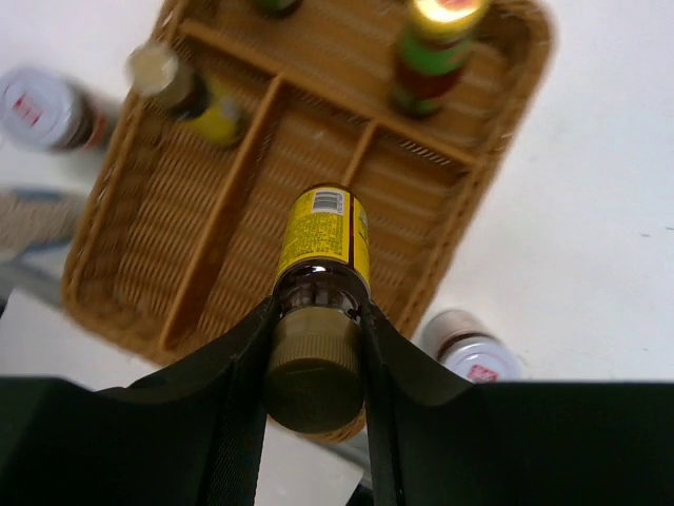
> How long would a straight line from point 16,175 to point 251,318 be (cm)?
43.0 centimetres
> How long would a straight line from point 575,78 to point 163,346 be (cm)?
43.7 centimetres
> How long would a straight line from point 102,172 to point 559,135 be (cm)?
40.2 centimetres
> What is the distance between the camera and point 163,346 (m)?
0.361 metres
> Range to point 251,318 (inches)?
4.7 inches
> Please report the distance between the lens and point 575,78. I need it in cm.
36.5 centimetres
